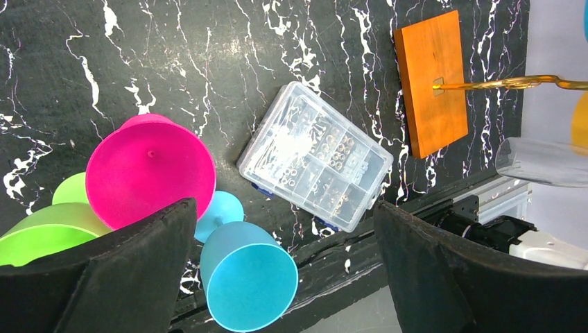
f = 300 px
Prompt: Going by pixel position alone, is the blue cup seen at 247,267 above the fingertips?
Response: no

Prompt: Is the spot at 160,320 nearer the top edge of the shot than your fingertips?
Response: no

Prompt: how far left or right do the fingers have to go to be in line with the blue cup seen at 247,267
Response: 41 millimeters to the left

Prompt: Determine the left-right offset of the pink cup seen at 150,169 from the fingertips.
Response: 131 millimeters to the left

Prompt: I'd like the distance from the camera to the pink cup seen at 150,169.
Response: 288 millimeters

